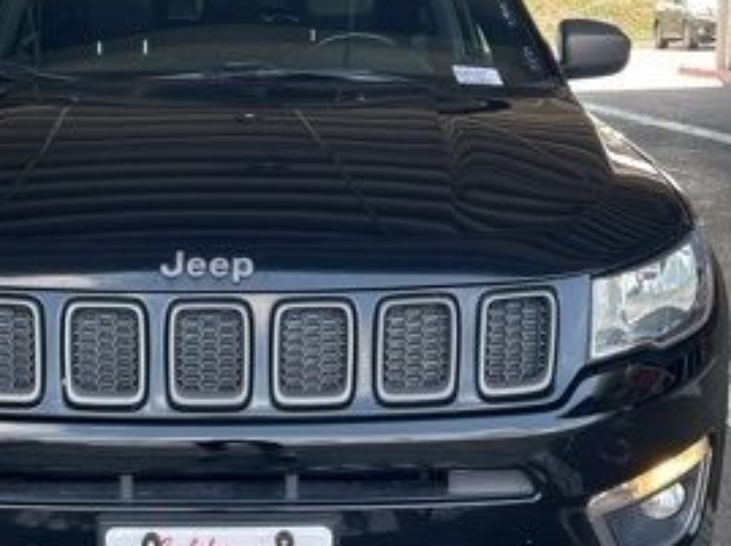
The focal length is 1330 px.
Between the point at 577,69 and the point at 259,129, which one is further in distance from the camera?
the point at 577,69

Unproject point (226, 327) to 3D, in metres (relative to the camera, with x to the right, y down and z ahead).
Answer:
(-0.21, 0.08, 2.04)

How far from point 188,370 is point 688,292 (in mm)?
903

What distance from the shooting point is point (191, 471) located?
1.99 metres

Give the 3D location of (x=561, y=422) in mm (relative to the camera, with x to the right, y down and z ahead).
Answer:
(303, 234, 2109)

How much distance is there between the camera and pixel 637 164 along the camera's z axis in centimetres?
274

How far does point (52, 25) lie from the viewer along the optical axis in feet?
10.8

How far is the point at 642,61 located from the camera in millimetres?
29951

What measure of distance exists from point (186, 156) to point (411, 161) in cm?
41

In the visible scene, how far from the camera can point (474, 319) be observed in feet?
6.87

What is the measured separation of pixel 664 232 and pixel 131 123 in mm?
1036

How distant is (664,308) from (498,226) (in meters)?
0.33

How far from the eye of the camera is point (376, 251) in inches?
82.8

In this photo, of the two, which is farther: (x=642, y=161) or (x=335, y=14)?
(x=335, y=14)

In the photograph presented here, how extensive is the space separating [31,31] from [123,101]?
0.62 meters

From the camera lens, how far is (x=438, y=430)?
80.6 inches

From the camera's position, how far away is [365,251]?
210cm

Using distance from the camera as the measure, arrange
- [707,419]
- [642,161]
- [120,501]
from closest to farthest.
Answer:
[120,501], [707,419], [642,161]

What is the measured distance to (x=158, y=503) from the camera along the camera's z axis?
77.6 inches

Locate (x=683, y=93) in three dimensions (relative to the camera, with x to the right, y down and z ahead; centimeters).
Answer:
(459, -261, 1989)

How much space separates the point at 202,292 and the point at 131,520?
36 cm

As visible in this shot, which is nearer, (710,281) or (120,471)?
(120,471)

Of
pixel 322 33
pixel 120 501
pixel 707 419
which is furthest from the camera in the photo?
pixel 322 33
